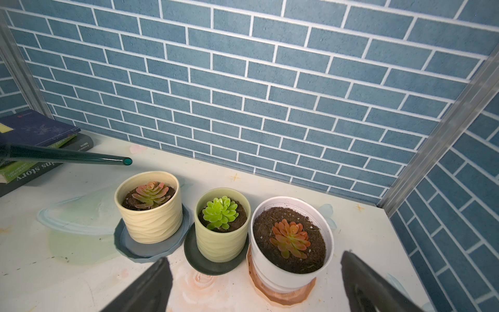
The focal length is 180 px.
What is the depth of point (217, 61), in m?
0.43
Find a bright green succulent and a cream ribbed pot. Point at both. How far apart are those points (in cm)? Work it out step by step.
Bright green succulent: pixel (221, 213), depth ≈ 31.7 cm
Cream ribbed pot: pixel (153, 224), depth ≈ 31.1 cm
Offset across the image ≈ 12.1 cm
Depth offset = 31.7 - 31.1 = 0.6 cm
Straight-line distance = √(offset across the image² + depth offset²) = √(12.1² + 0.6²) = 12.1 cm
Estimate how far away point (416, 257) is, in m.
0.44
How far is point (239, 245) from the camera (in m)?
0.33
